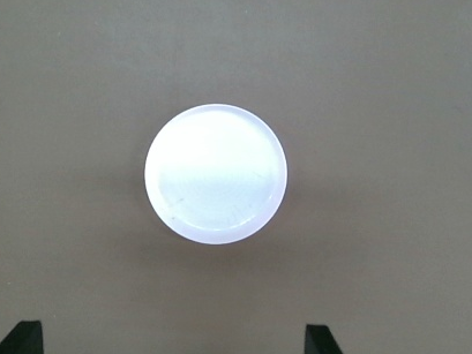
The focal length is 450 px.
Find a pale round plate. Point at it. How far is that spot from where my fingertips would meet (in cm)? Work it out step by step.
Where the fingertips would meet: at (177, 334), depth ≈ 16.4 cm
Pale round plate: at (215, 174), depth ≈ 59.8 cm
Forward = object depth - fingertip depth = 59.8 - 16.4 = 43.4 cm
Right of the fingertips ≈ 2.2 cm
Down from the fingertips ≈ -5.7 cm
Distance = sqrt(forward^2 + right^2 + down^2) = sqrt(43.4^2 + 2.2^2 + (-5.7)^2) = 43.8 cm
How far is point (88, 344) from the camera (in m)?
0.639
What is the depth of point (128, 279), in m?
0.624
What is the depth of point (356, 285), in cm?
62.4
